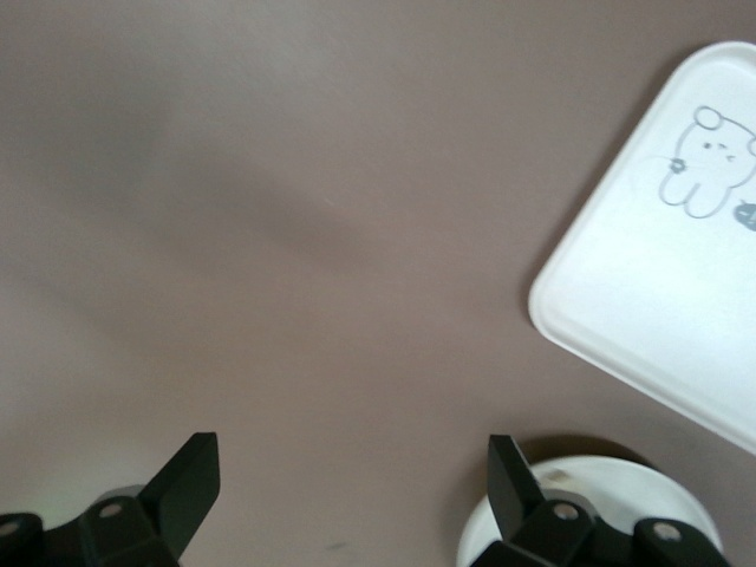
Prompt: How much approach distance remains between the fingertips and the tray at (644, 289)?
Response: roughly 0.163 m

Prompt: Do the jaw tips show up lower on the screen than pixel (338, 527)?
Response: no

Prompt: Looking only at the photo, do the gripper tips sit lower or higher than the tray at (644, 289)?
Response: lower

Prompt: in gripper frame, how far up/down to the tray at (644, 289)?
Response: up: 0.047 m

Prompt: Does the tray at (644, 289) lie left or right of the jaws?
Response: right

